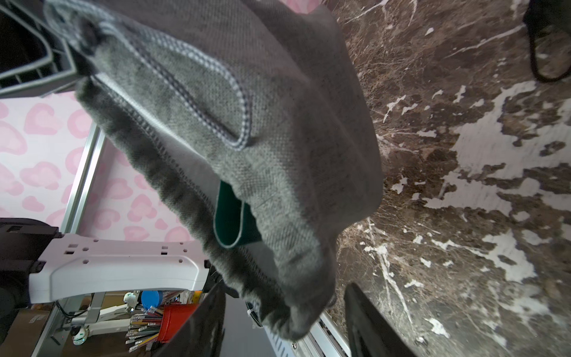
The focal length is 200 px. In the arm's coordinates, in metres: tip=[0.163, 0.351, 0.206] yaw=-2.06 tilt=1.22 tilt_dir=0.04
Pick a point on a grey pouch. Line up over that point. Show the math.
Grey pouch: at (223, 93)
Where the gripper would land: (447, 292)
Gap right in the picture ~ 0.041 m, ignoring height (the point only appears left of the landing spot because of the viewpoint)
Gap up in the picture ~ 0.050 m
Picture right, in the arm's axes = (cos(yaw), sin(yaw)) = (cos(-2.06), sin(-2.06)) = (-0.470, -0.883)
Picture up, in the arm's axes = (-sin(yaw), cos(yaw)) = (0.883, -0.470)
Move = gap right * picture right + gap up * picture up = 0.041 * (-0.470, -0.883) + 0.050 * (0.883, -0.470) = (0.025, -0.060) m
New position = tip + move = (0.163, 0.351) + (0.025, -0.060) = (0.188, 0.291) m
Distance to move = sqrt(0.025**2 + (-0.060)**2) = 0.065 m
Lined up already (within 0.02 m)? 0.065 >= 0.02, so no
